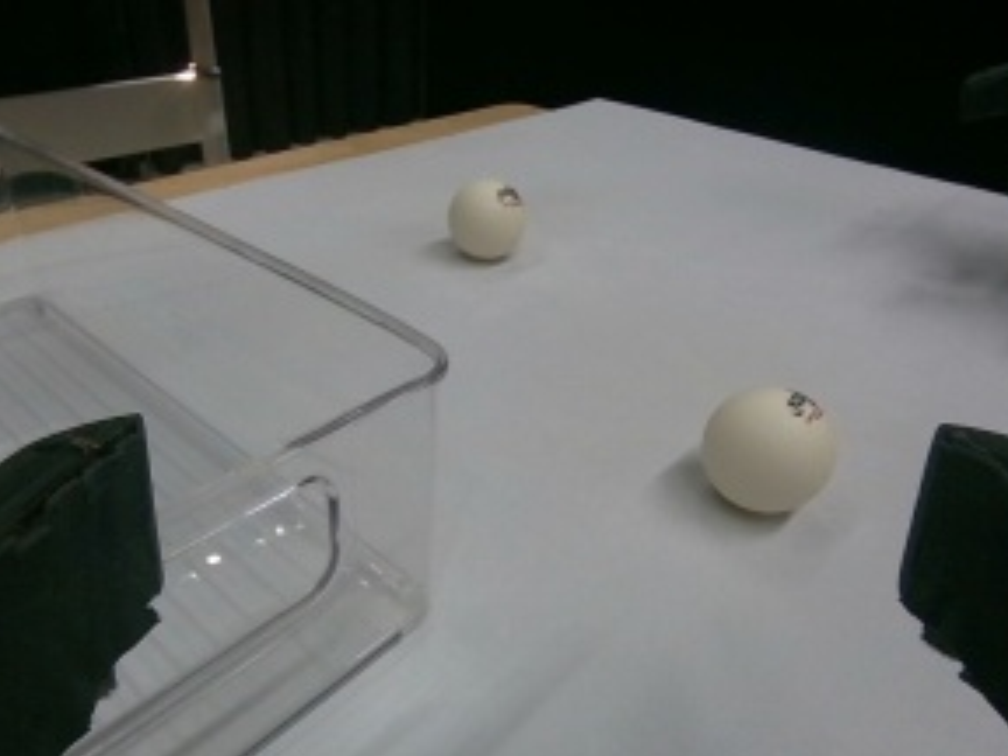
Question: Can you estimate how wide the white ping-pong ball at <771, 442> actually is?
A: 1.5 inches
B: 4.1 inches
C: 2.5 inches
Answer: A

